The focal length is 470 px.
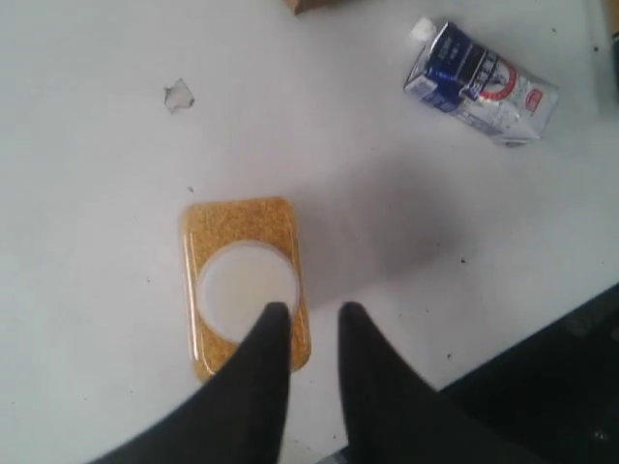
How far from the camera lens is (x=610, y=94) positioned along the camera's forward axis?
0.422 metres

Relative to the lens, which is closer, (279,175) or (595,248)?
(279,175)

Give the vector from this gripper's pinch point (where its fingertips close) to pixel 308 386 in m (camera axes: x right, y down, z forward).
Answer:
(-0.001, 0.094, 0.221)

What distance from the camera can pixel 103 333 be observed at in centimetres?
32.1

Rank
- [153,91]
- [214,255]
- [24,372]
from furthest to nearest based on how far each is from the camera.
[153,91] → [24,372] → [214,255]

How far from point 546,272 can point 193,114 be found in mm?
304

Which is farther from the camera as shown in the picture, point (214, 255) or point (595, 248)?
point (595, 248)

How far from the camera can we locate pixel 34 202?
1.064 ft

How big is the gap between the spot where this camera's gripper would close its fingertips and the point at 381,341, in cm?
2.7

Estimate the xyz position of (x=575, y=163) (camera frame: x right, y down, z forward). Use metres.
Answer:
(0.226, -0.039, 0.406)

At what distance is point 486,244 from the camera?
15.00 inches

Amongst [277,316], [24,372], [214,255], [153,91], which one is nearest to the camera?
[277,316]

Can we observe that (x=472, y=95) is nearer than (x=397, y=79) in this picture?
Yes

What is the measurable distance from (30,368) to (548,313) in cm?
37.9

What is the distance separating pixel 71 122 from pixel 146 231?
0.092 m

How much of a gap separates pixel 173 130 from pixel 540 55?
1.030 feet

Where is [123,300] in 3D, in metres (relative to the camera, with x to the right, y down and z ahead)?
(-0.125, 0.061, 0.326)

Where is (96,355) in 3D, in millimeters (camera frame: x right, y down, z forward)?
(-140, 96, 318)

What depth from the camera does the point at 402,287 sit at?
1.193ft

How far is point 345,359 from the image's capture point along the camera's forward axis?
10.0 cm

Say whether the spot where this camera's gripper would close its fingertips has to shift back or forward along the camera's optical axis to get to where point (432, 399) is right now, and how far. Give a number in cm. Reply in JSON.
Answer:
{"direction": "back", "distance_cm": 4.4}

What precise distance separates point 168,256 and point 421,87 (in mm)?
222

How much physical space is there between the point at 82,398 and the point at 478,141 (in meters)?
0.346

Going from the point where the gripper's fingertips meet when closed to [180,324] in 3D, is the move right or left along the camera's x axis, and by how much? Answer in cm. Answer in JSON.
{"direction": "left", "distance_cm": 9.0}

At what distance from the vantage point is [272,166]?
35.7 centimetres

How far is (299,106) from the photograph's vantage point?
1.204ft

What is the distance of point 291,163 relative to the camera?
0.360 metres
